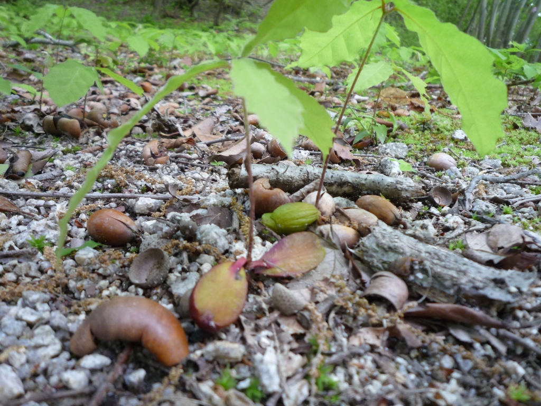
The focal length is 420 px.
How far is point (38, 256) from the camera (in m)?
0.168
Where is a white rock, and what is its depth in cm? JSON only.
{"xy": [268, 370], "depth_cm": 12.1}
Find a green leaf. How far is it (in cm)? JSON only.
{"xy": [119, 137], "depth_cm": 11.1}
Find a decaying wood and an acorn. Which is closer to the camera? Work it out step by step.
Decaying wood: at (331, 181), depth ≈ 20.2 cm
Acorn: at (111, 227), depth ≈ 17.3 cm
Depths: 17.3 < 20.2
Answer: acorn
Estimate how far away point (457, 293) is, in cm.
14.0
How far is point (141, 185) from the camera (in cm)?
23.3
